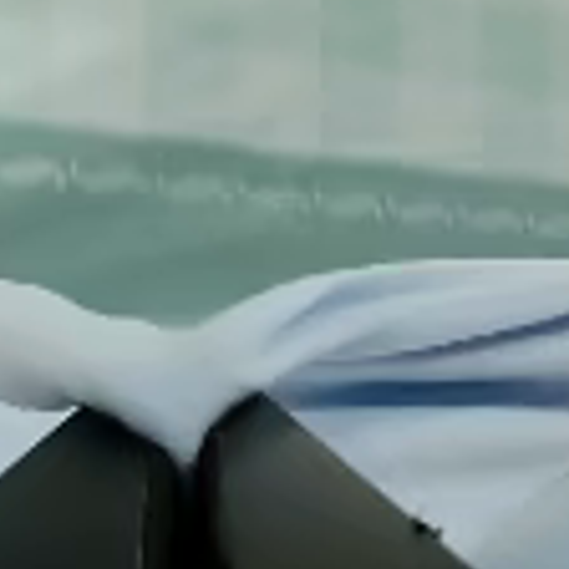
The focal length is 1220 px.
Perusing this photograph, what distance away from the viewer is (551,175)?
0.545 metres

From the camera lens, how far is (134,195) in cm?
47.0

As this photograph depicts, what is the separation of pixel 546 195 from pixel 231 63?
15.4 centimetres

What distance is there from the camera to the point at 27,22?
46.0 cm

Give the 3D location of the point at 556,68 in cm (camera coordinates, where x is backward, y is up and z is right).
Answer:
(-55.2, 9.7, 12.2)

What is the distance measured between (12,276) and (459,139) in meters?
0.203

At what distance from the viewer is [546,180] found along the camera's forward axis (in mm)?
544

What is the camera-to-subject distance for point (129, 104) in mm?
473

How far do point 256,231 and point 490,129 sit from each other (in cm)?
12.0

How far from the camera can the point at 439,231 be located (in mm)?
521

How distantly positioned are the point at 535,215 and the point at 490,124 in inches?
1.76

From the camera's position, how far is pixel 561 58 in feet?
1.817

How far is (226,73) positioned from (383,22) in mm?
77

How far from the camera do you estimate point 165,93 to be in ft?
1.572

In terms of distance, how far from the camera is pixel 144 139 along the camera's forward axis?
0.474 meters

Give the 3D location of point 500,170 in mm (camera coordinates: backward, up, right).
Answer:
(-536, 50, 93)

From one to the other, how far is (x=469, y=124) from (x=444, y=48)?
0.035 metres

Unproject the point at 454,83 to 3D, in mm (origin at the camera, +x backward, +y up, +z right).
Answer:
(-531, 87, 74)
